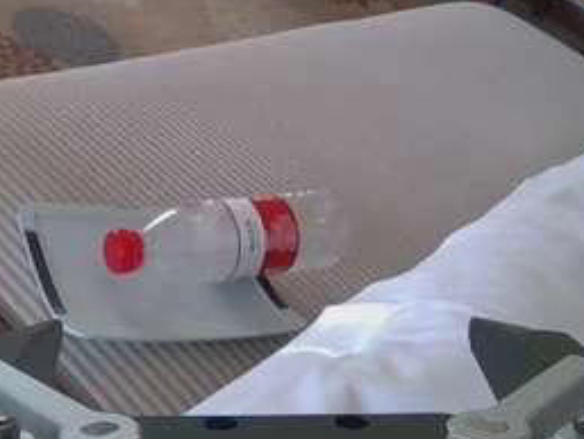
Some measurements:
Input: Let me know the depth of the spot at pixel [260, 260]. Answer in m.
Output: Around 0.682 m.
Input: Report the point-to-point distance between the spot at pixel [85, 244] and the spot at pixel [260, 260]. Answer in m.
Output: Roughly 0.131 m in a straight line.
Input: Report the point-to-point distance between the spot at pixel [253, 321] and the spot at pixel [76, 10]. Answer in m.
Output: Straight line: 1.469 m.
